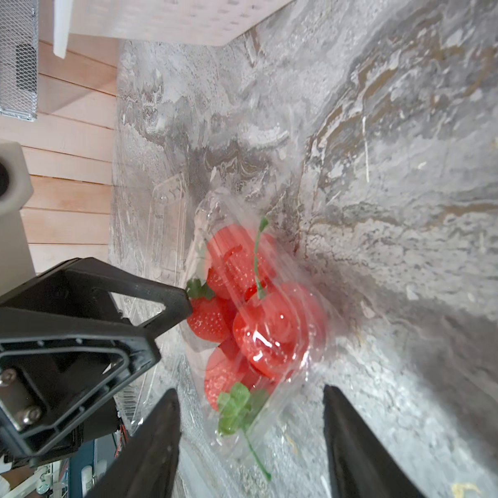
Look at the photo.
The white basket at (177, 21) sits 182 mm from the gripper's fingertips.
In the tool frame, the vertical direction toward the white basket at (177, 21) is up.
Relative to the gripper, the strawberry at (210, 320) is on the left.
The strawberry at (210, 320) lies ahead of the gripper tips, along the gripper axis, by 59 mm.
